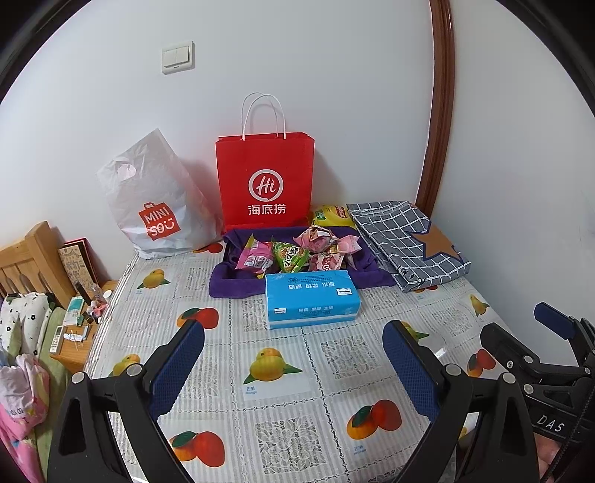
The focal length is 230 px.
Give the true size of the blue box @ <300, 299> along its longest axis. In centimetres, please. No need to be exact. 15 centimetres
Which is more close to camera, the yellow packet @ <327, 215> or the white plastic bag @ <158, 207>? the white plastic bag
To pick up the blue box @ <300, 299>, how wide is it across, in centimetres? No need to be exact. 9 centimetres
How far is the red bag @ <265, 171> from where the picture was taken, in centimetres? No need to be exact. 51 centimetres
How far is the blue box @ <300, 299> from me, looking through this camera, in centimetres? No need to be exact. 36 centimetres
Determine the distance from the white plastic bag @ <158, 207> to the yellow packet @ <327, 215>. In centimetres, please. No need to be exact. 45 centimetres
